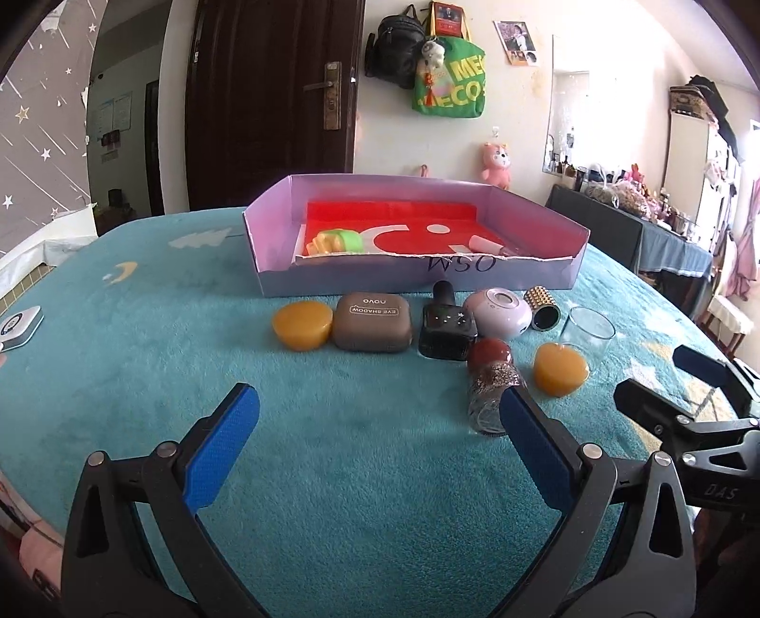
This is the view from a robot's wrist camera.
Input: The camera defines the axes x right, y down, z forward. What's the position of the dark nail polish bottle relative to it in millimeters?
Output: 41, 16, 163
Input: In the camera's frame, with x right, y down, z forward, what is the (x, y, z) position of the orange disc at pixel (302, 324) in millimeters?
Output: -44, 13, 167
